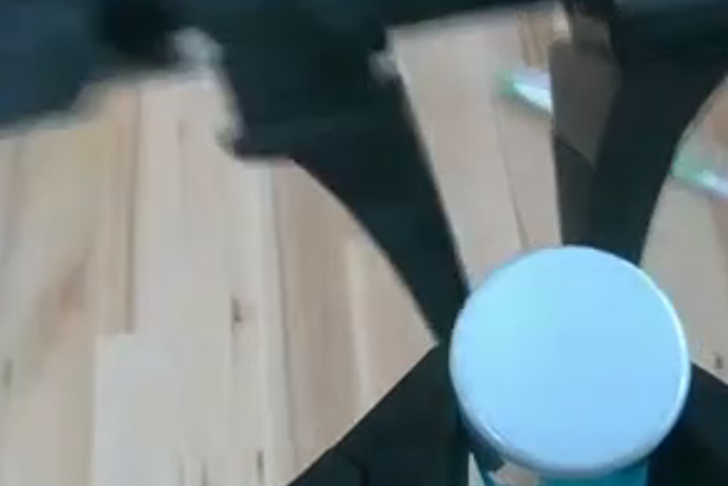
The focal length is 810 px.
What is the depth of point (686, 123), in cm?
14.2
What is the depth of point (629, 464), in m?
0.077
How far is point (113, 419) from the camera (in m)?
0.384
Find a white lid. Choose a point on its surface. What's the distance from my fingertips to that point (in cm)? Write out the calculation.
Where the fingertips would meet: at (553, 368), depth ~ 11.0 cm
White lid: at (569, 352), depth ~ 8.0 cm
Forward = object depth - fingertip depth = 8.0 - 11.0 = -3.0 cm
Right of the fingertips ~ -0.1 cm
Down from the fingertips ~ -0.7 cm
Distance = sqrt(forward**2 + right**2 + down**2) = sqrt((-3.0)**2 + (-0.1)**2 + (-0.7)**2) = 3.1 cm
